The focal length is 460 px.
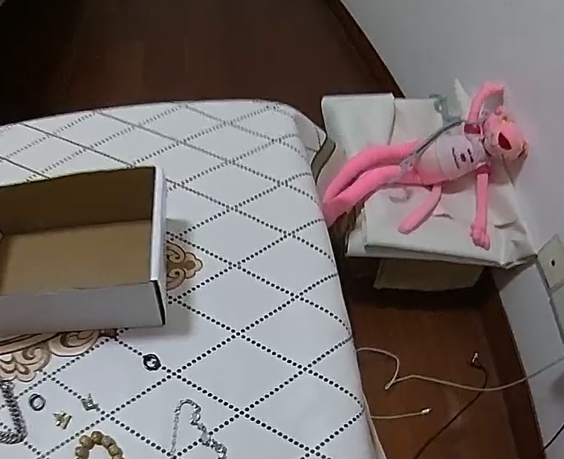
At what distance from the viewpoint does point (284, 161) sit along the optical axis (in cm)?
49.1

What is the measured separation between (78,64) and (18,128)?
99.4 centimetres

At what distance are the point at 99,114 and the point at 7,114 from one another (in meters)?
0.90

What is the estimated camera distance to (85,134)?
19.41 inches

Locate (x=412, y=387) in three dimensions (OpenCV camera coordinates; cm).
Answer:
(25.1, 28.5, 79.9)

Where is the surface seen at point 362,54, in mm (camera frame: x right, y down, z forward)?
(279, -611, 1483)

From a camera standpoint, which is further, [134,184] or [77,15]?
[77,15]

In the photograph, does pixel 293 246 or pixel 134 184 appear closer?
pixel 134 184

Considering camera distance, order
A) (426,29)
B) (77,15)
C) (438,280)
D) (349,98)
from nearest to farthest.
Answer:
(438,280), (349,98), (426,29), (77,15)

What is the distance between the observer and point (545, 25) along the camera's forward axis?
65.8 centimetres

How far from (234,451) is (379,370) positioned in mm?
560

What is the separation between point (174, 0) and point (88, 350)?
1.71 meters

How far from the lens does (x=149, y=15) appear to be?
5.136 ft

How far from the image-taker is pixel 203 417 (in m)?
0.32

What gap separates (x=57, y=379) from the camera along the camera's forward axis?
0.32m

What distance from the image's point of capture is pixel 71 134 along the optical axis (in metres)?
0.49

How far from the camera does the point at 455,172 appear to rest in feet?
2.71

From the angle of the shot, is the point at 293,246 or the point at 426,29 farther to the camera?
the point at 426,29

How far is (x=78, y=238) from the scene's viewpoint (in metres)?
0.40

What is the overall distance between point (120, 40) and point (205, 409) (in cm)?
146.3

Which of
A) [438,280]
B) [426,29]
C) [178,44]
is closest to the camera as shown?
[438,280]

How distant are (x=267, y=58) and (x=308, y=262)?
46.22 inches

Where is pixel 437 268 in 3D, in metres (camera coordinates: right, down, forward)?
(0.285, 0.060, 0.809)
